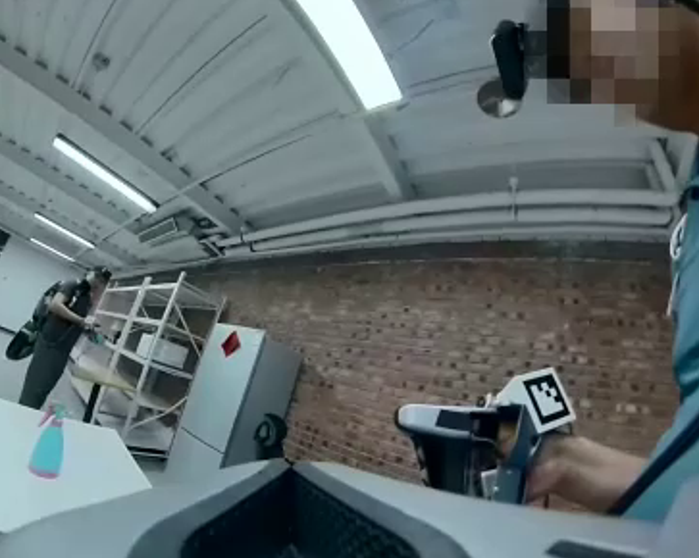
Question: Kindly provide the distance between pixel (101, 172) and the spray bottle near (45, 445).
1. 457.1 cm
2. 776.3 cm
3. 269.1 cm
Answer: 3. 269.1 cm

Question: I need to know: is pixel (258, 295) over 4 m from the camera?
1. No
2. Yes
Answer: 1. No

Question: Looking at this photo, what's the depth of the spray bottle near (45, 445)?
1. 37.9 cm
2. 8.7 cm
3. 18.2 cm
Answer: 1. 37.9 cm

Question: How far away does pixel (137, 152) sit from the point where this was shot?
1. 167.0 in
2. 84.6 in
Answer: 2. 84.6 in

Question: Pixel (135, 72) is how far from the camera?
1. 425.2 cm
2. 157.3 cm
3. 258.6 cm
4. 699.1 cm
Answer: 2. 157.3 cm

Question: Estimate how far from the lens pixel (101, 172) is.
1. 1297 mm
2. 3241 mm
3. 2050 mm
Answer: 3. 2050 mm

